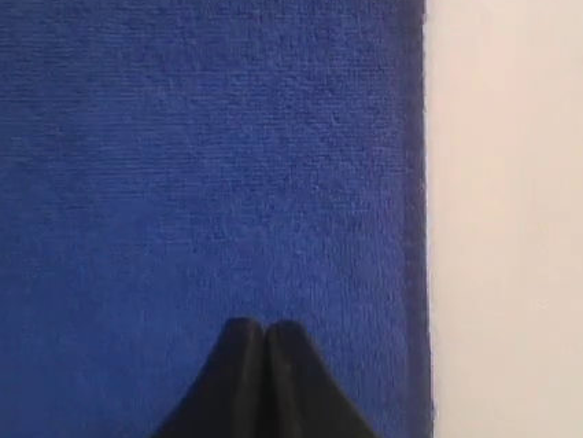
depth reading for the spot at pixel (461, 146): 177 millimetres
depth reading for the spot at pixel (517, 249): 180 millimetres
depth reading for the spot at pixel (500, 107): 177 millimetres
depth reading for the spot at pixel (244, 62): 166 millimetres
depth reading for the spot at pixel (420, 389): 177 millimetres
depth reading for the spot at pixel (107, 434): 170 millimetres
